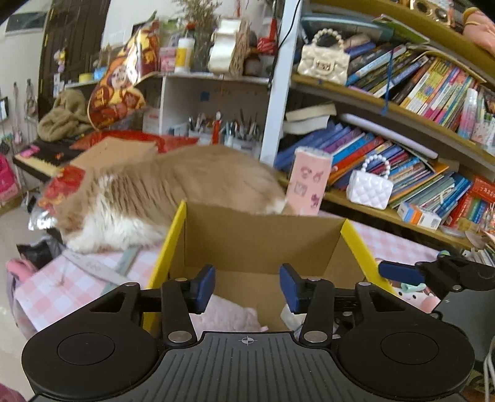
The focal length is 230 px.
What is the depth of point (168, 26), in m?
0.648
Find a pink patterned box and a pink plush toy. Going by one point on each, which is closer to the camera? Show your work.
Pink patterned box: pixel (308, 182), depth: about 47.0 cm
Pink plush toy: pixel (226, 315), depth: about 20.3 cm
Compare the depths: 20.3 < 47.0
Closer: pink plush toy
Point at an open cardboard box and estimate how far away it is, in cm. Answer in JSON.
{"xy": [260, 241], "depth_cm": 32.8}
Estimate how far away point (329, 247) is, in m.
0.337
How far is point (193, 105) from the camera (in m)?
0.847
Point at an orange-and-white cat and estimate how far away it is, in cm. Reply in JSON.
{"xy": [167, 192], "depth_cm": 39.7}
